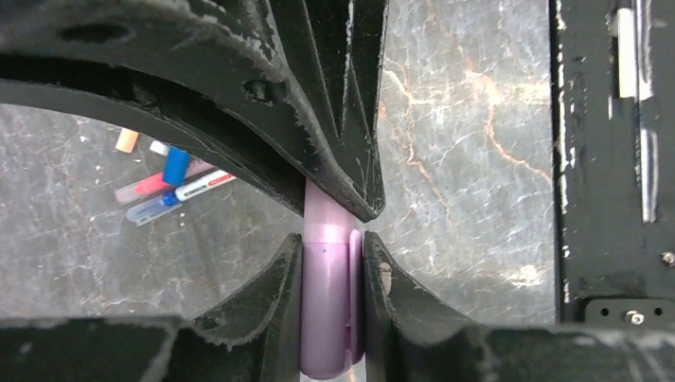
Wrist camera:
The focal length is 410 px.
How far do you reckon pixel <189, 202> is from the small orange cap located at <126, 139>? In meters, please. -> approximately 0.067 m
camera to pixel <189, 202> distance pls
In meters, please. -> approximately 0.320 m
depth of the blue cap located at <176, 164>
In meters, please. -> approximately 0.297 m
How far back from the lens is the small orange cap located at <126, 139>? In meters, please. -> approximately 0.313 m
